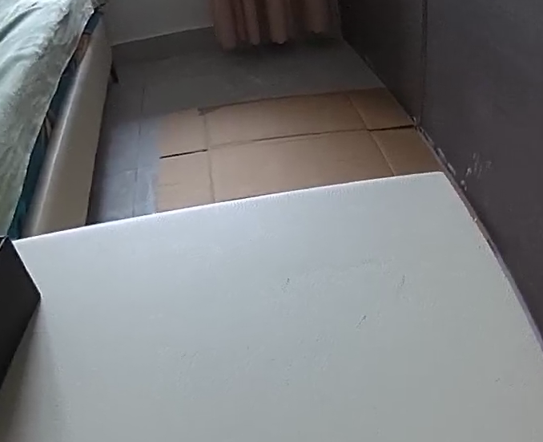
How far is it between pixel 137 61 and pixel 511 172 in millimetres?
1349

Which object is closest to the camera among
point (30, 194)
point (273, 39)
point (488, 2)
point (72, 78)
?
point (30, 194)

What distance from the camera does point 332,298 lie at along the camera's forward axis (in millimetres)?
295

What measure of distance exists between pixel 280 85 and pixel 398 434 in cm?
135.4

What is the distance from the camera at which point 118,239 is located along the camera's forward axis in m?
0.348

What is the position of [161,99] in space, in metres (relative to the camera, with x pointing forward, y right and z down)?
(1.481, -0.322, -0.385)

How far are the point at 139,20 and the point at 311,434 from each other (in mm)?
1693

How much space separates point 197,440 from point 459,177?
974mm

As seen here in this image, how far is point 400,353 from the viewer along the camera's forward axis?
0.262 meters

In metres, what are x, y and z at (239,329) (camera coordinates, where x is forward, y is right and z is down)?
(0.282, -0.018, 0.063)

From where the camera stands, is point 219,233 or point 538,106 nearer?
point 219,233

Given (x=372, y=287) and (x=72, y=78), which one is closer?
(x=372, y=287)

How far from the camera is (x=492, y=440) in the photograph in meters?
0.218

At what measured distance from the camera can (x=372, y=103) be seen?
4.474 feet

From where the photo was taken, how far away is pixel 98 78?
4.078ft

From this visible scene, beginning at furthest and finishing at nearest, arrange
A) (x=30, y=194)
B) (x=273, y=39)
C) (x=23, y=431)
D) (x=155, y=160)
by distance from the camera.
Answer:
(x=273, y=39), (x=155, y=160), (x=30, y=194), (x=23, y=431)

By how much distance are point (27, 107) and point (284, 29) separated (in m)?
1.099

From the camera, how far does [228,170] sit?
45.68 inches

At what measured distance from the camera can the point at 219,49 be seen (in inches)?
68.06

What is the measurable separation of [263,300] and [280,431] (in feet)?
0.286

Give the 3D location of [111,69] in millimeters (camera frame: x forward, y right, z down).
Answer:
(1576, -509, -535)

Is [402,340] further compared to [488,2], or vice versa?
[488,2]

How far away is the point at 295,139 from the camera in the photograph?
1237 mm
